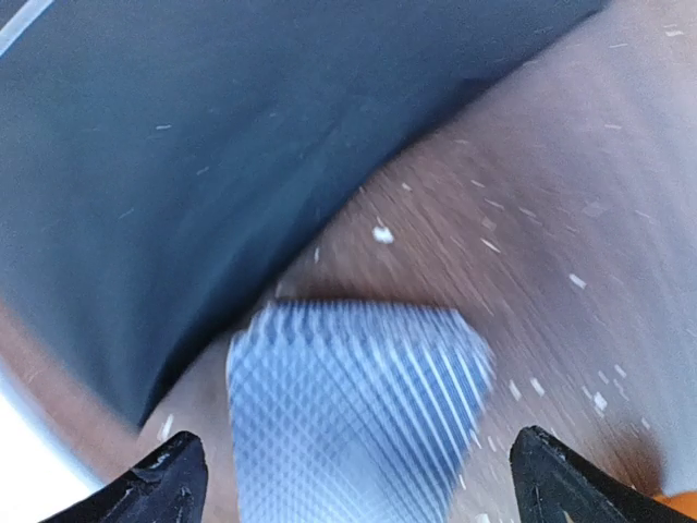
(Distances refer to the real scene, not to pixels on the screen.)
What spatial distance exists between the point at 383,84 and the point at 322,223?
0.040 meters

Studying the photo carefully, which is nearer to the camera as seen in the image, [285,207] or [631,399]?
[285,207]

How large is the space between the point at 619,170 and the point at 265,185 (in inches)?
4.71

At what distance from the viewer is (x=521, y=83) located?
0.324 ft

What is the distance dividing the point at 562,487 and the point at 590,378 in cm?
7.6

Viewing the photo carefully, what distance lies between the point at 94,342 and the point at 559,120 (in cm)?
15.9

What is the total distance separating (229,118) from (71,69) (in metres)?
0.055

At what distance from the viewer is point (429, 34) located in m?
0.087

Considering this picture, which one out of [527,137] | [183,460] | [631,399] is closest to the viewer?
[183,460]

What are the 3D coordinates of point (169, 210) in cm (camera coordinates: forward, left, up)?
(8.6, 4.7, 1.2)

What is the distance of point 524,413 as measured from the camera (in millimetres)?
123

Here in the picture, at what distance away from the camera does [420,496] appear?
0.286 feet

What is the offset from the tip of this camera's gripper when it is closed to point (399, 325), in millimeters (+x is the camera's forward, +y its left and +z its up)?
(3, -10, 37)

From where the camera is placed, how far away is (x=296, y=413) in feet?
0.261

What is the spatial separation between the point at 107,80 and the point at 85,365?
83 mm

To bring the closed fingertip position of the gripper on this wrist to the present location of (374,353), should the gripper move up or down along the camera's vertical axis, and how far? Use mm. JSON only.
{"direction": "up", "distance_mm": 34}

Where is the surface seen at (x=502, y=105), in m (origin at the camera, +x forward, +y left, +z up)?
(0.100, -0.045, 0.047)

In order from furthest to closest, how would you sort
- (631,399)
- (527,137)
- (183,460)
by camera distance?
1. (631,399)
2. (527,137)
3. (183,460)

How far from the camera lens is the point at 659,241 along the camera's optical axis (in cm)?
11.5

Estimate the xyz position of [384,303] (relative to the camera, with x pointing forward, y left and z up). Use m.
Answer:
(0.108, -0.009, -0.013)

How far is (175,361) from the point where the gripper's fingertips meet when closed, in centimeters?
5.8

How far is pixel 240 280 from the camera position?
3.59 inches

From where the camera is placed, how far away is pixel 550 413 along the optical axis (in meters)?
0.124

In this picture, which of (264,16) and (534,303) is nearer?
(264,16)

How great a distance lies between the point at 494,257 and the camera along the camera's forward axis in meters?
0.109

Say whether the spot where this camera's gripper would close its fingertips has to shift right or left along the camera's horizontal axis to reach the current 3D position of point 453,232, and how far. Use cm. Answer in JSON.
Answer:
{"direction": "right", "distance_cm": 2.8}

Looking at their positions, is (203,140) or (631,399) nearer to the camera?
(203,140)
